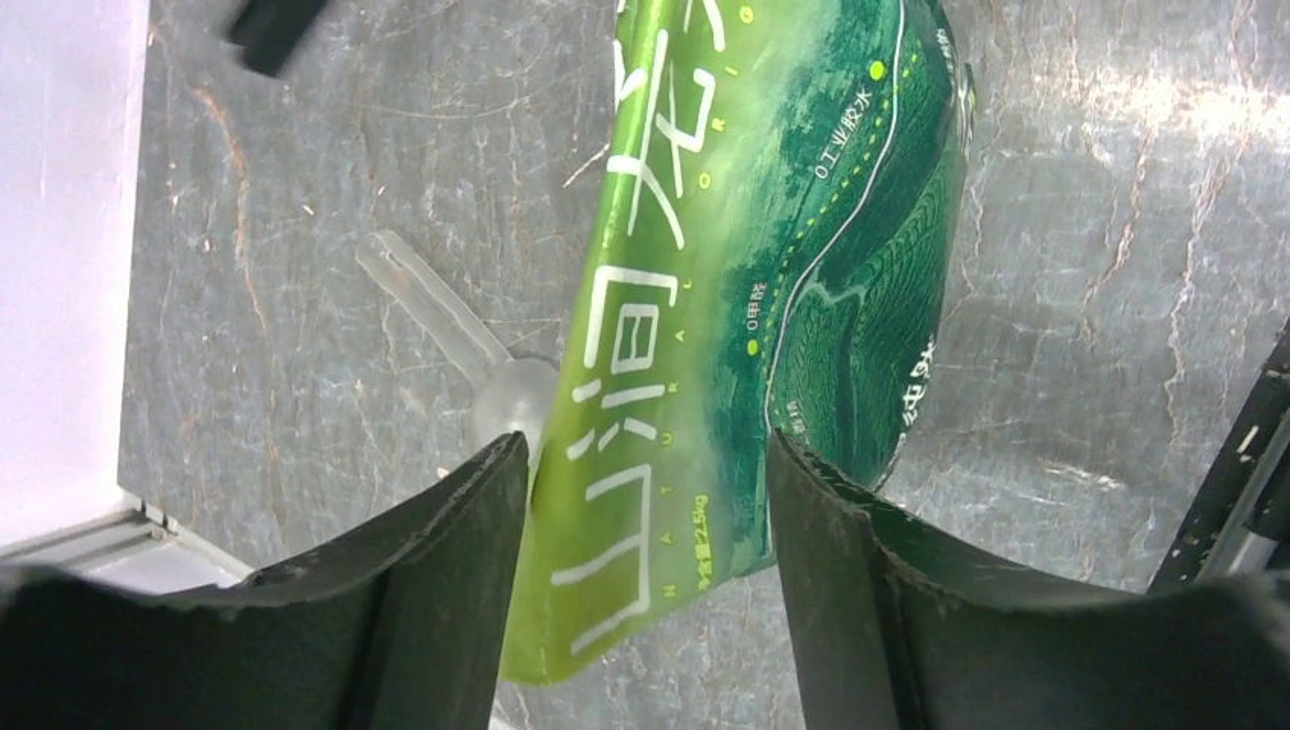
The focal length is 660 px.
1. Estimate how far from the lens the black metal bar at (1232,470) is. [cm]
27.4 cm
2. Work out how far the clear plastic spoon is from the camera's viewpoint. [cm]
39.8 cm
